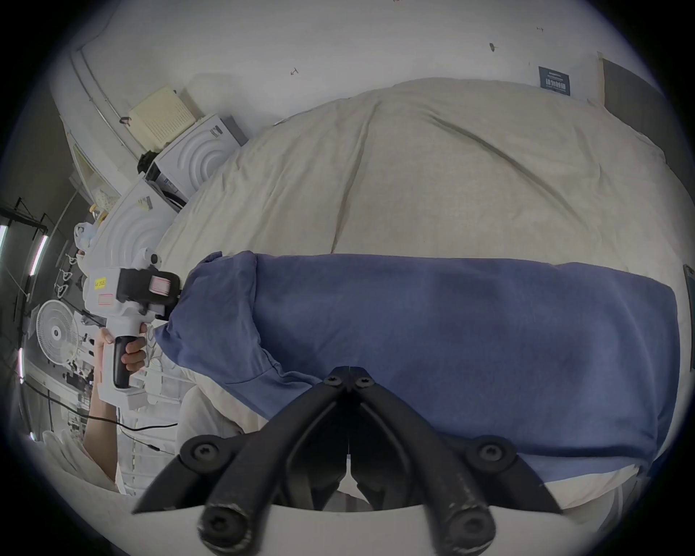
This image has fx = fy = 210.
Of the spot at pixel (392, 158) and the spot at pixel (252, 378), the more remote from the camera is the spot at pixel (392, 158).
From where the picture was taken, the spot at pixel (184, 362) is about 6.5in away.
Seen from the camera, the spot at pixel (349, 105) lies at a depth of 22.6in.
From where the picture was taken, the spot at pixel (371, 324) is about 6.0in away.
